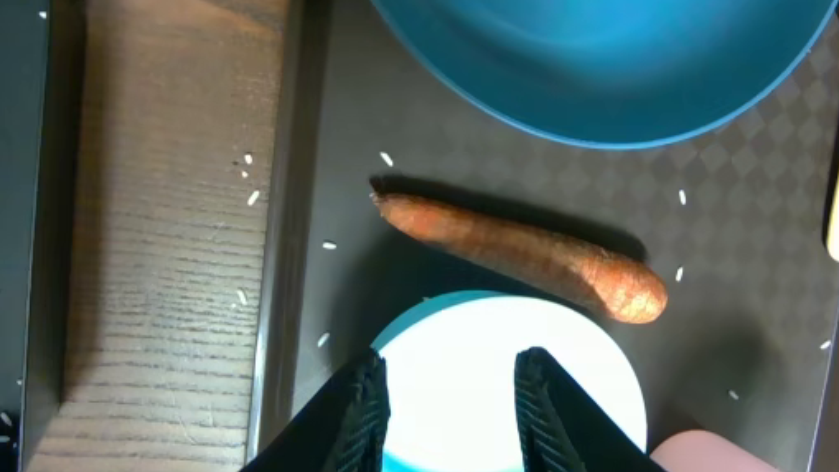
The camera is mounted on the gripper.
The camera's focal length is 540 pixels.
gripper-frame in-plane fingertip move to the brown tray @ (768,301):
right 16 centimeters, down 10 centimeters
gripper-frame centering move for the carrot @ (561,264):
right 5 centimeters, down 5 centimeters
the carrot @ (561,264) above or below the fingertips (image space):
above
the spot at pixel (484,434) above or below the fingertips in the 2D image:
below
